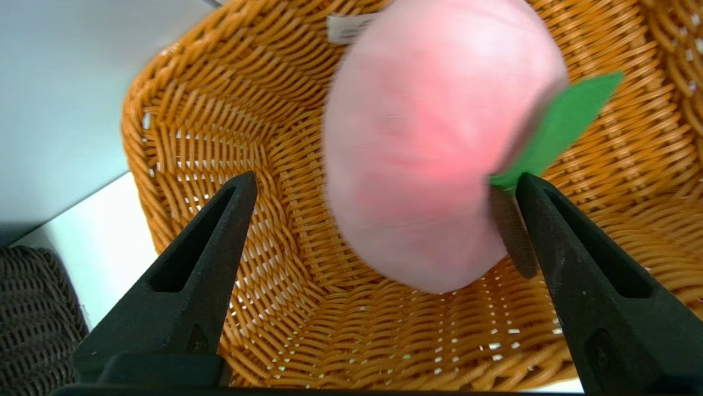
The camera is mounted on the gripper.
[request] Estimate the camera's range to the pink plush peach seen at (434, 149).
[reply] The camera is separated from the pink plush peach seen at (434, 149) by 13.1 cm.
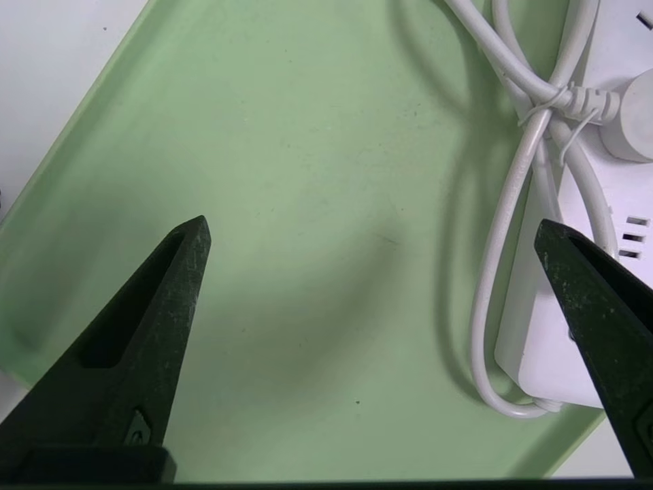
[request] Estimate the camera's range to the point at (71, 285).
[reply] The camera is separated from the point at (71, 285) by 21.5 cm.
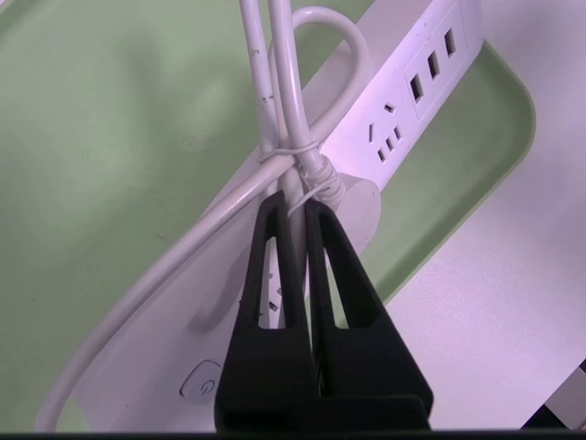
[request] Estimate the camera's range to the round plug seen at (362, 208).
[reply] The camera is separated from the round plug seen at (362, 208) by 18.8 cm.
